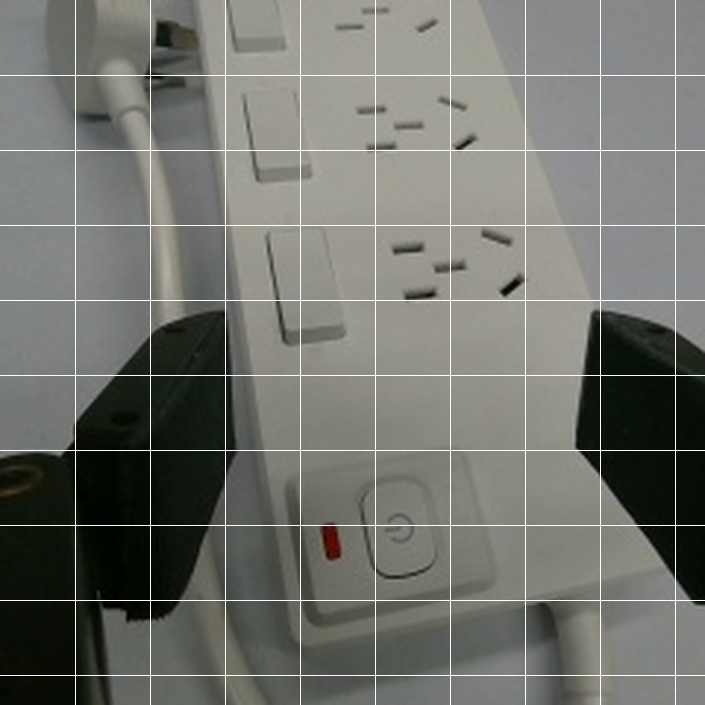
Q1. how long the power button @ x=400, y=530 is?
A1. I make the power button @ x=400, y=530 about 1.9 centimetres.

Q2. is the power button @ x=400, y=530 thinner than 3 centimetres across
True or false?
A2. True.

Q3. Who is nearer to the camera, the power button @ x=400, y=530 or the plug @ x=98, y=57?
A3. The power button, by the look of it.

